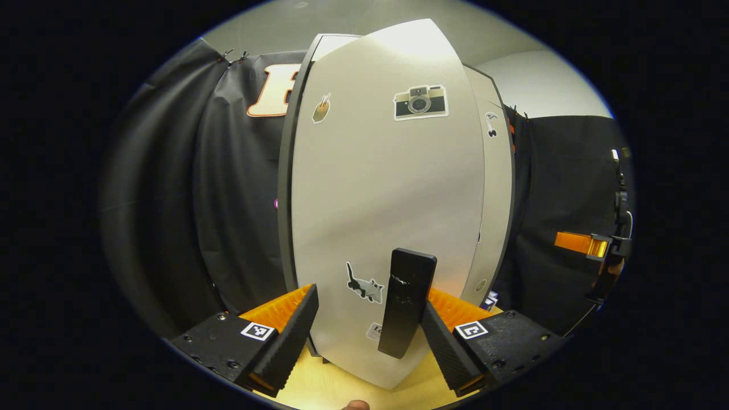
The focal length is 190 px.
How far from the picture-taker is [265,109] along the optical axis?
0.474m

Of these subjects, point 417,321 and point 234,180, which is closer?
point 417,321

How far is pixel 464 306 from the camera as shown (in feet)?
0.287

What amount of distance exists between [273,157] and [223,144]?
201 millimetres

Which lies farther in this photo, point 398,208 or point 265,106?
point 265,106

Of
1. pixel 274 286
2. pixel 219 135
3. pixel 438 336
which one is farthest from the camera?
pixel 274 286

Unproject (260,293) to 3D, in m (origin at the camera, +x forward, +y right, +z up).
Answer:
(0.542, -0.400, -0.374)

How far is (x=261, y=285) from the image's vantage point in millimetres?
542

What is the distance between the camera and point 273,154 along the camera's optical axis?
510 millimetres

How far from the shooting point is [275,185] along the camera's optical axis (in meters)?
0.525

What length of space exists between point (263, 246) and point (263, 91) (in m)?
0.635

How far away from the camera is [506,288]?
26.63 inches

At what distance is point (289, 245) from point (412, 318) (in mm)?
180

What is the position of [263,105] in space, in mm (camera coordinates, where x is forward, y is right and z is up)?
(468, -352, 406)

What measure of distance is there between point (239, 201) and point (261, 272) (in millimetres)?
292

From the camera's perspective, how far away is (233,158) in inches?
18.17

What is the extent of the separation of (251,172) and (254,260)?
34.1 cm

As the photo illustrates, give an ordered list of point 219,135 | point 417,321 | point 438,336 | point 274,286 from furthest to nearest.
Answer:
point 274,286
point 219,135
point 417,321
point 438,336

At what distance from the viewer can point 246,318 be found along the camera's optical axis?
67 mm

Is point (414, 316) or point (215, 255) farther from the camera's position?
point (215, 255)

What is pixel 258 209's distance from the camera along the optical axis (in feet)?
1.695

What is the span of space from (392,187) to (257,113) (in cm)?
62.0

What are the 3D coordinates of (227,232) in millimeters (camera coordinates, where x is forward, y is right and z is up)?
(478, -459, -94)
